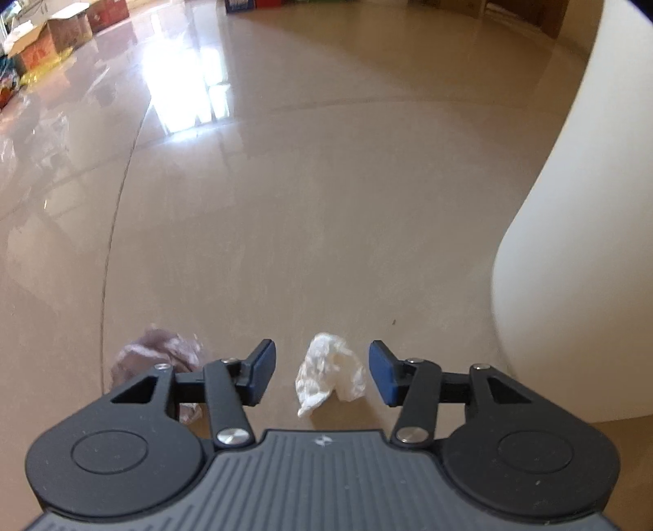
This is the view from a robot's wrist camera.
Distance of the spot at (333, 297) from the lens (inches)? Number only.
10
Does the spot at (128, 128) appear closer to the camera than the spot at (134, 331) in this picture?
No.
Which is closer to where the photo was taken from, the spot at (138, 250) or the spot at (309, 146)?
spot at (138, 250)
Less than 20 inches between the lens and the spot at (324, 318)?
Yes.
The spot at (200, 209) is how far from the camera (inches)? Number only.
12
